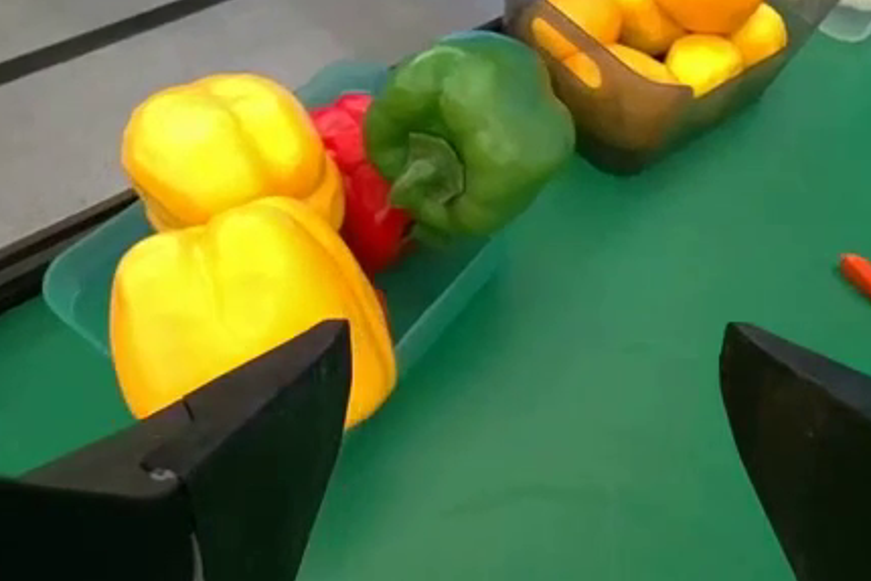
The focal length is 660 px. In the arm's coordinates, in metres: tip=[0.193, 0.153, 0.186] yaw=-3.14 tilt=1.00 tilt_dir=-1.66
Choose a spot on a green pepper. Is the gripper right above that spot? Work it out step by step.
Green pepper: pixel (468, 132)
Going straight down, the gripper lands at: (441, 574)
Error right in the picture ≈ -0.005 m (as if seen from straight overhead; perspective puts the point's pixel right of the landing spot)
Error up in the picture ≈ 0.121 m
Picture right, in the arm's axes = (cos(yaw), sin(yaw)) = (cos(-3.14), sin(-3.14)) = (-1.000, -0.002)
Picture up, in the arm's axes = (-sin(yaw), cos(yaw)) = (0.002, -1.000)
Move = error right * picture right + error up * picture up = -0.005 * (-1.000, -0.002) + 0.121 * (0.002, -1.000) = (0.005, -0.121) m
Target = tip + move = (0.193, 0.153) + (0.005, -0.121) = (0.198, 0.032) m
Length of the move = sqrt(0.005^2 + (-0.121)^2) = 0.121 m
Lined up (within 0.02 m)? 0.121 >= 0.02, so no
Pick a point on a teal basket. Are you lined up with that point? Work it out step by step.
Teal basket: pixel (77, 290)
Going straight down, the gripper lands at: (441, 574)
Error right in the picture ≈ -0.145 m
Error up in the picture ≈ 0.082 m
Picture right, in the arm's axes = (cos(yaw), sin(yaw)) = (cos(-3.14), sin(-3.14)) = (-1.000, -0.002)
Picture up, in the arm's axes = (-sin(yaw), cos(yaw)) = (0.002, -1.000)
Move = error right * picture right + error up * picture up = -0.145 * (-1.000, -0.002) + 0.082 * (0.002, -1.000) = (0.145, -0.082) m
Target = tip + move = (0.193, 0.153) + (0.145, -0.082) = (0.338, 0.071) m
Length of the move = sqrt(0.145^2 + (-0.082)^2) = 0.167 m
Lined up (within 0.02 m)? 0.167 >= 0.02, so no
